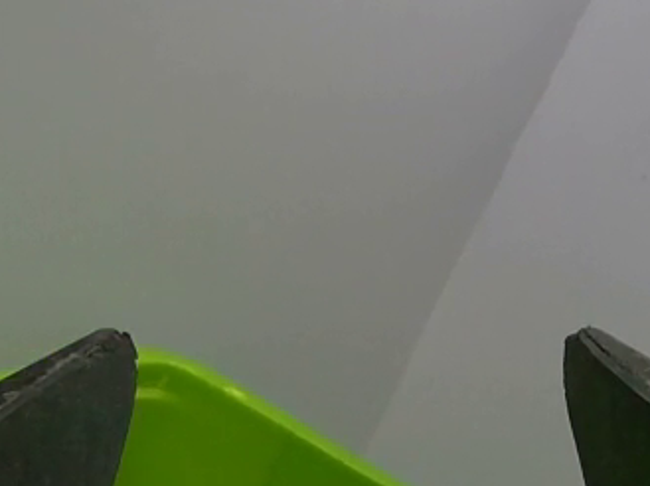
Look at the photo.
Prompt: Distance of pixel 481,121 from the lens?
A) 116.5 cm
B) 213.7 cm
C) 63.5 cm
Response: C

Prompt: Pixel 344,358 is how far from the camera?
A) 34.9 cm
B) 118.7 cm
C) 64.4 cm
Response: C

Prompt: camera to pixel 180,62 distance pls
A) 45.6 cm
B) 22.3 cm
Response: A

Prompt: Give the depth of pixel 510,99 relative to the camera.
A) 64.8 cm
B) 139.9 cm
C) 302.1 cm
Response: A

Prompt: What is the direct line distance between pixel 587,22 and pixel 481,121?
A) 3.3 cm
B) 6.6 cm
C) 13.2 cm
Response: C

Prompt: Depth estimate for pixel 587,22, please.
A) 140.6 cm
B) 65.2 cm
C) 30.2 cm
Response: B

